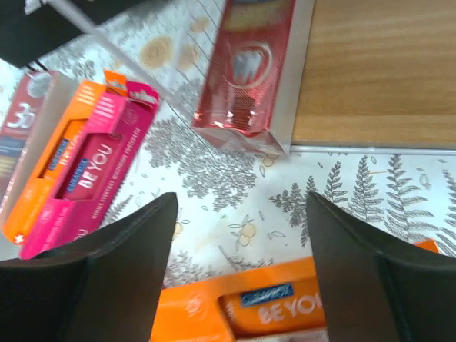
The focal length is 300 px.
In image coordinates, is the wooden board at pixel (395,77) located right or left of the orange toothpaste box at pixel (272,301)?

Right.

is the orange toothpaste carton at pixel (57,153) left or right of the wooden board at pixel (395,77) in this picture?

Left.

Starting at the orange toothpaste carton at pixel (57,153) in the picture, would you move down or up to reach the orange toothpaste box at pixel (272,301)?

Down.

Which way does the orange toothpaste box at pixel (272,301) need to move relative to the camera to reach the orange toothpaste carton at pixel (57,153), farther or closer?

Farther.

i'm wondering: would 0.037m forward leave the fingertips short of the wooden board at pixel (395,77)? Yes or no?

Yes.

Toward the wooden board at pixel (395,77), does the orange toothpaste carton at pixel (57,153) need to move up or down in the image?

Up.

